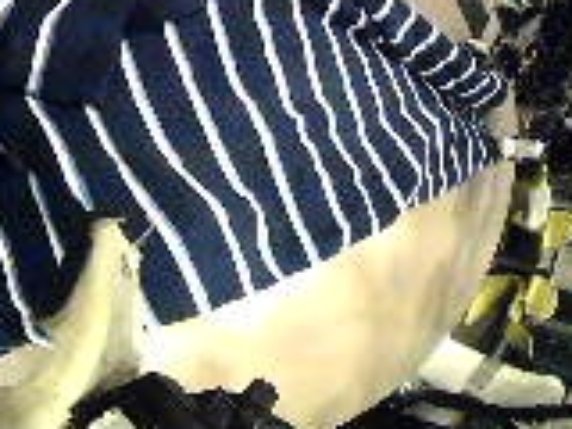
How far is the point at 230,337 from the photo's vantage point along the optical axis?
0.648ft

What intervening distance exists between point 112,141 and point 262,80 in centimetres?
9.9

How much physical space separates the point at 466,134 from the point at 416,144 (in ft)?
0.46

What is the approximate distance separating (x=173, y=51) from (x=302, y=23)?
0.10m

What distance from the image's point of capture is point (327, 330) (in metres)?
0.25

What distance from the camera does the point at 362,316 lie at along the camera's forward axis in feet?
0.89

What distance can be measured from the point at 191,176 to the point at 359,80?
154mm

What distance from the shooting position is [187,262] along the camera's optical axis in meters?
0.14

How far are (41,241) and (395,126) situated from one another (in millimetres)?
261

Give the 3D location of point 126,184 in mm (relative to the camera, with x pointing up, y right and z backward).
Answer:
(13, -78, -118)

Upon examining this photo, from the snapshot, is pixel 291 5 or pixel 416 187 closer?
pixel 291 5

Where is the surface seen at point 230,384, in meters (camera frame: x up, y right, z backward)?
(-0.144, -0.039, -0.210)

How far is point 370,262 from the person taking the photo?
10.09 inches

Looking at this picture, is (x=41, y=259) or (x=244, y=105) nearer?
(x=41, y=259)

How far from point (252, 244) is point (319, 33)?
0.516 ft

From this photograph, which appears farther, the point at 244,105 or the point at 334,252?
the point at 334,252

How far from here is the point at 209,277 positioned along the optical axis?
0.15 metres

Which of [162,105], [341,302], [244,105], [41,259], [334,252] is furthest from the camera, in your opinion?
[341,302]

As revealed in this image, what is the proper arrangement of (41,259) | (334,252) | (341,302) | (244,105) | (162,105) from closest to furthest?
(41,259) → (162,105) → (244,105) → (334,252) → (341,302)

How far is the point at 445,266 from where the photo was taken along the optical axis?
345mm

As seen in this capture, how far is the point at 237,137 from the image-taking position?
156mm

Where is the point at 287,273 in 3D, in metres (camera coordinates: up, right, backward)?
(-0.042, 0.002, -0.194)

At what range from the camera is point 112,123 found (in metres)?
0.12
